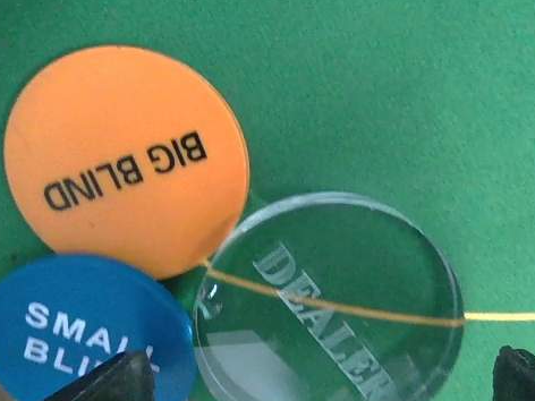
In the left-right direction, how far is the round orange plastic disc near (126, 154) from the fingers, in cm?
Looks like 4.0 cm left.

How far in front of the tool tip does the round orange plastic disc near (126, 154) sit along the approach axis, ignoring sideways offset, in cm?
Approx. 1.5 cm.

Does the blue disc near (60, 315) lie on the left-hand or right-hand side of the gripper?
Should be left.

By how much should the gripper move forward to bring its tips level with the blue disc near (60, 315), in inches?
0.3 in ahead.

